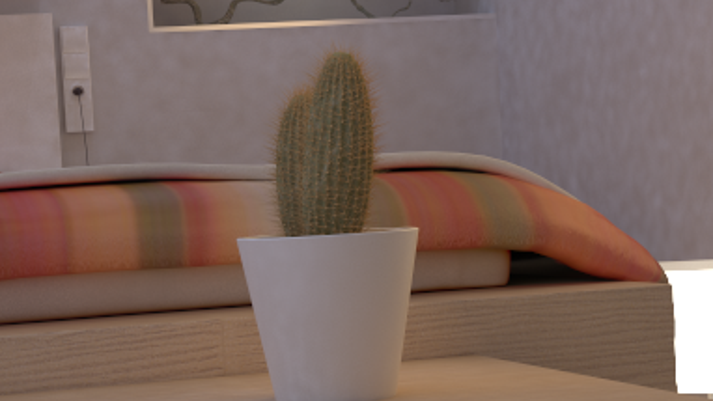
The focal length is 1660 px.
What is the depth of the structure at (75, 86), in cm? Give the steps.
Endpoints: (72, 25), (80, 132)
Actual size: about 29.2 cm
Apparent size = sqrt((80 - 72)^2 + (132 - 25)^2) = 107 px
Distance from the camera = focal length * actual size / apparent size = 1660 * 29.2 / 107 = 453.0 cm
